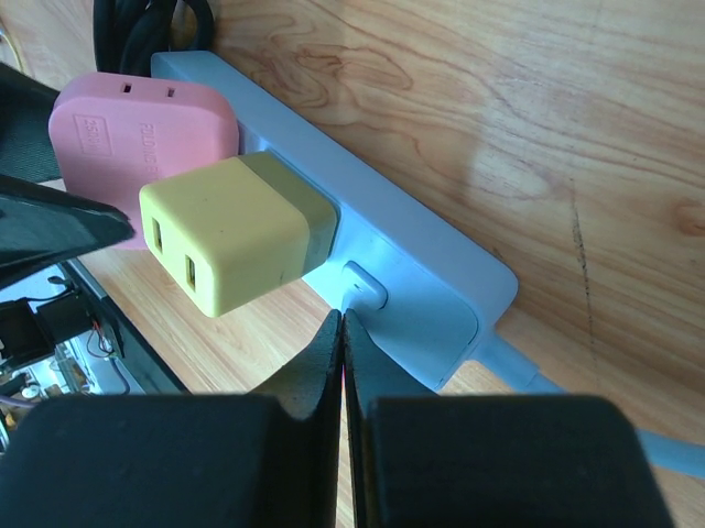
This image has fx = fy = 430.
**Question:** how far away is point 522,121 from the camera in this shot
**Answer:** 11.0 centimeters

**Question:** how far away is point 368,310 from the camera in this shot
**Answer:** 13.7 centimeters

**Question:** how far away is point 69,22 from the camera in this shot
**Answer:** 29.3 centimeters

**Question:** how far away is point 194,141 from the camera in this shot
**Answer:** 13.8 centimeters

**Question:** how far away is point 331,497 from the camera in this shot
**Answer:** 6.7 centimeters

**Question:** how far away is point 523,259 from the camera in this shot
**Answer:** 12.6 centimeters

